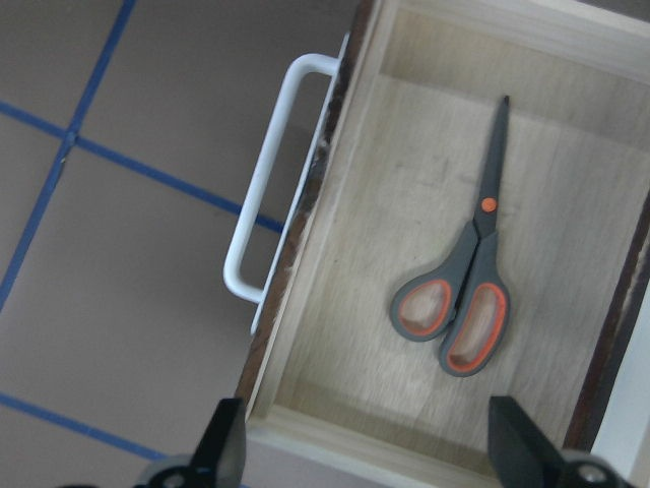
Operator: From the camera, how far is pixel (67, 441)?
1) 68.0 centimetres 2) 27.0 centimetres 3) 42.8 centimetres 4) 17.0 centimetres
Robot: 3
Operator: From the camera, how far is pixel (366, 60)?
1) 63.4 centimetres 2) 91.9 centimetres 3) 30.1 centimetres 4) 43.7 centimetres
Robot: 3
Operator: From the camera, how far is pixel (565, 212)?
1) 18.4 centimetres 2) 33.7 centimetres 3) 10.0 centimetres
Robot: 2
